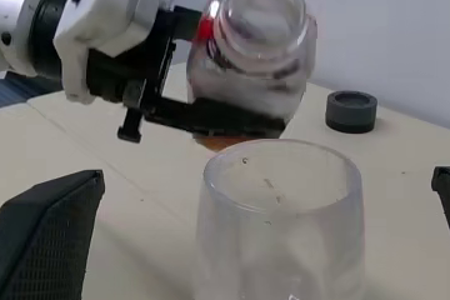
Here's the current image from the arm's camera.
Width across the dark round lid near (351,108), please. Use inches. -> A grasp on the dark round lid near (351,108) requires a jaw opening of about 2.4 in.
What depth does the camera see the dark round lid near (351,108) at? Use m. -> The estimated depth of the dark round lid near (351,108) from the camera is 0.618 m.
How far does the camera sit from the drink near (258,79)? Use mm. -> The drink near (258,79) sits 230 mm from the camera.
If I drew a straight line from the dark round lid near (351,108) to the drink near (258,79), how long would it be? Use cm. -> The dark round lid near (351,108) and the drink near (258,79) sit about 41.6 cm from each other.
